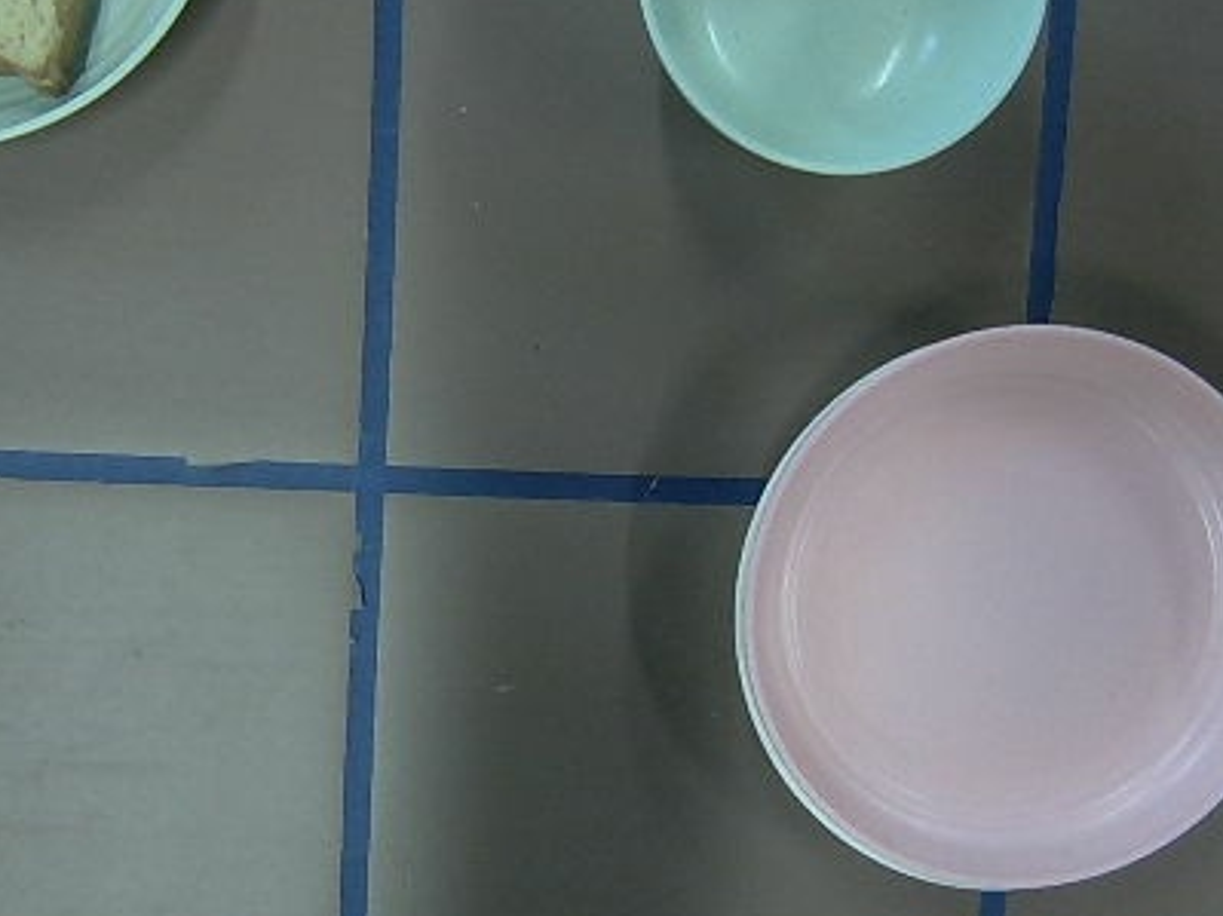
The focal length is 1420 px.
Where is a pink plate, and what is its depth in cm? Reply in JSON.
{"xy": [1025, 592], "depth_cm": 52.7}
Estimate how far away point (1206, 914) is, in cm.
55.2
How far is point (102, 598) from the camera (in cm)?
50.4
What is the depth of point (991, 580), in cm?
52.5
